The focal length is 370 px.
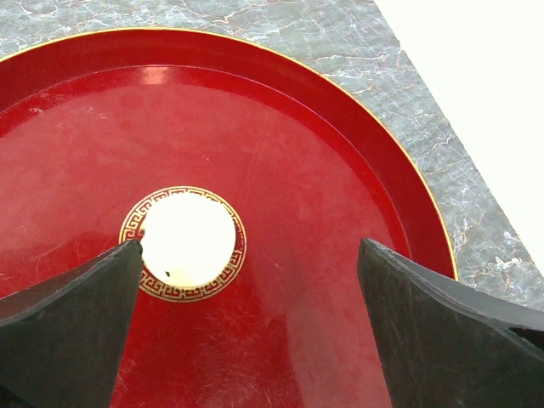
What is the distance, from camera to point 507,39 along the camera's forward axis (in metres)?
0.299

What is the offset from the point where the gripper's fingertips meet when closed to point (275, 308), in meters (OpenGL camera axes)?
(0.011, -0.038, -0.049)

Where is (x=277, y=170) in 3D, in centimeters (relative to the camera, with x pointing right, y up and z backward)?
(0.3, 2.2, -24.1)

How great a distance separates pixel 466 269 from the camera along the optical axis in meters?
0.246

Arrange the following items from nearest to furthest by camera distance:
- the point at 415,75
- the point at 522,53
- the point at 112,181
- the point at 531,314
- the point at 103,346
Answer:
the point at 531,314 → the point at 103,346 → the point at 112,181 → the point at 522,53 → the point at 415,75

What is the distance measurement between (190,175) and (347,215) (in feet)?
0.334

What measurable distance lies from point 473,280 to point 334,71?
7.52 inches

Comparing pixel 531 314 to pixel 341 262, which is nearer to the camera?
pixel 531 314

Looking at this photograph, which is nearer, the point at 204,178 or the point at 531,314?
the point at 531,314

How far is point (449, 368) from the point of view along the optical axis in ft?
0.271

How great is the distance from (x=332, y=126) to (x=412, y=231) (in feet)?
0.306

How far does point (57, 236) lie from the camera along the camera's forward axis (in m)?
0.187

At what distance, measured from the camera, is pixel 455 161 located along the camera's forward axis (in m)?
0.293

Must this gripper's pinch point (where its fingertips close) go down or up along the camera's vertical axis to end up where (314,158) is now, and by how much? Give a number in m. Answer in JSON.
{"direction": "up", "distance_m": 0.049}

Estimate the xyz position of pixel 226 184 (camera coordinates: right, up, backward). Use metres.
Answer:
(-0.029, 0.012, -0.227)

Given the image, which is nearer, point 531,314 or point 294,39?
point 531,314

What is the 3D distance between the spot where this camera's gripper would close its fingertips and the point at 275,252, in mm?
66

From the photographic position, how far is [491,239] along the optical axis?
264mm

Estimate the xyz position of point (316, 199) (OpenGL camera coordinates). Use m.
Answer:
(0.028, 0.003, -0.238)

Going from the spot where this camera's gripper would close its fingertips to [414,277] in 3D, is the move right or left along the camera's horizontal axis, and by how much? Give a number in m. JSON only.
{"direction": "right", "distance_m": 0.048}

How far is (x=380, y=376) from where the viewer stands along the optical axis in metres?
0.195

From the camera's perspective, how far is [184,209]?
8.18 inches

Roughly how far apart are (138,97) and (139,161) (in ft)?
0.172

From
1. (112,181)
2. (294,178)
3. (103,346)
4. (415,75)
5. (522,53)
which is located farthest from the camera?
(415,75)

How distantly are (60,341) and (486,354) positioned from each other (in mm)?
91

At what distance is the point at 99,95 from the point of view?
23.7 cm

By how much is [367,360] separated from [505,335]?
0.146 m
